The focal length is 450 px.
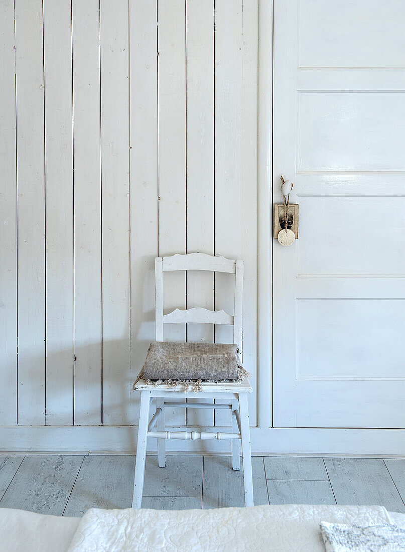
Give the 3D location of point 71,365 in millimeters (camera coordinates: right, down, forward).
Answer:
(-590, 402, 2025)

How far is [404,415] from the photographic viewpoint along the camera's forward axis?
2.00m

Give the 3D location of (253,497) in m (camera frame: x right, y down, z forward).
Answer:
(0.19, 0.81, 1.65)

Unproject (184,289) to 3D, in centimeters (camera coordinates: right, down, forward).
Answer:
(-8, 6, 199)

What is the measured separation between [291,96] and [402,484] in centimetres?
165

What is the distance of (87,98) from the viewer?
1.94 meters

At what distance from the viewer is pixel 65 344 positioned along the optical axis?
2.02 metres

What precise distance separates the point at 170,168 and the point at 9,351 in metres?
1.08

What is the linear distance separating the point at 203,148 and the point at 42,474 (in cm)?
152

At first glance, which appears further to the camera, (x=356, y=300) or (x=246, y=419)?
(x=356, y=300)

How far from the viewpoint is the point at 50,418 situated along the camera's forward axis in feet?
6.66

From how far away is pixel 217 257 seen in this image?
1904mm

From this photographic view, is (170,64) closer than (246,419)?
No

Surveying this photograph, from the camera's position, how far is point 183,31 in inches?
75.2

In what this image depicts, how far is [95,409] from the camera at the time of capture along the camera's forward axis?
6.65 feet

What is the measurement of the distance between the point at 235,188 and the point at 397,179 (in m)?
0.70

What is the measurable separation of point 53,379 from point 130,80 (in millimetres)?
1356

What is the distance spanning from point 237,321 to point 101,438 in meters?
0.82

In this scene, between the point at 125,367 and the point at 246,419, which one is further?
the point at 125,367

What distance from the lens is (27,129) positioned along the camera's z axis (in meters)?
1.95

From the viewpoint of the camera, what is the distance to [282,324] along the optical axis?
1994 mm
